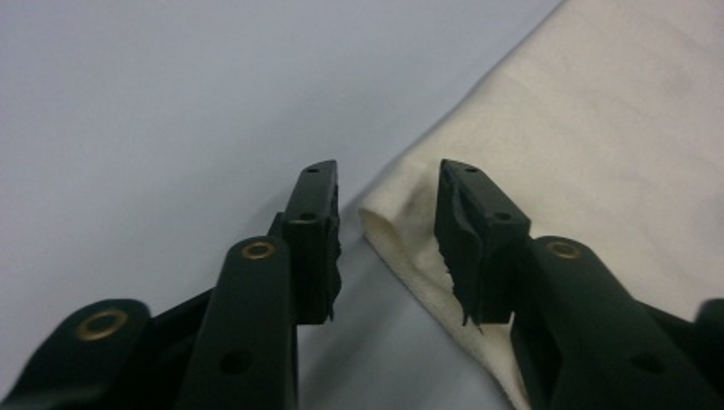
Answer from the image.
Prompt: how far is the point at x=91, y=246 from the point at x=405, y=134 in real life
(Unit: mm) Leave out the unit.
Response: 103

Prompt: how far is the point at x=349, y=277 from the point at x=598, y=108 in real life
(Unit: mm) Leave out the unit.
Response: 110

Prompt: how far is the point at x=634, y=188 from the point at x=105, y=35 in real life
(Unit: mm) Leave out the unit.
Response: 193

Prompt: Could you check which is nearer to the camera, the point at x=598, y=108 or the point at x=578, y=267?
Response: point at x=578, y=267

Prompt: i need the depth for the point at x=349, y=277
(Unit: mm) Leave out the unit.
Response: 110

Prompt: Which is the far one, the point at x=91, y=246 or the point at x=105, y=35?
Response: point at x=105, y=35

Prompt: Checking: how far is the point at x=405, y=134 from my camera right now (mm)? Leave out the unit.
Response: 127

